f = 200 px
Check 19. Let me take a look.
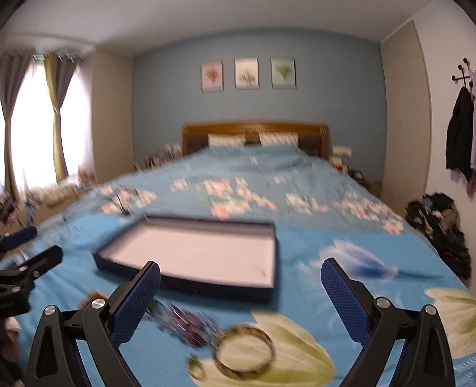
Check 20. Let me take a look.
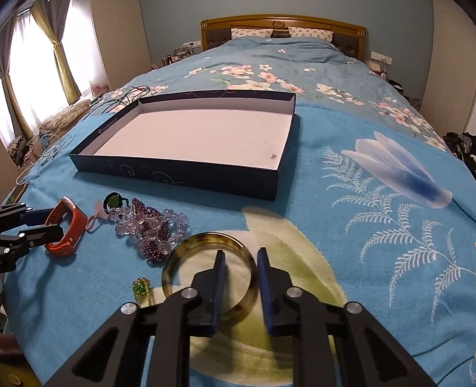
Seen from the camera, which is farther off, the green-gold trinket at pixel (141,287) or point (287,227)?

point (287,227)

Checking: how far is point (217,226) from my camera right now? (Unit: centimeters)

15

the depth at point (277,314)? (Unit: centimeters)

7

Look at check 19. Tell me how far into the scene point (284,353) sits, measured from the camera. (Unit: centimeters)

15

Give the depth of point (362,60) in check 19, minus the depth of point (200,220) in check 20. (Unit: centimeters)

158

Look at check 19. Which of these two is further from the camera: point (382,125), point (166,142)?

point (166,142)

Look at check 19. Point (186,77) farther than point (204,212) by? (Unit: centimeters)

166

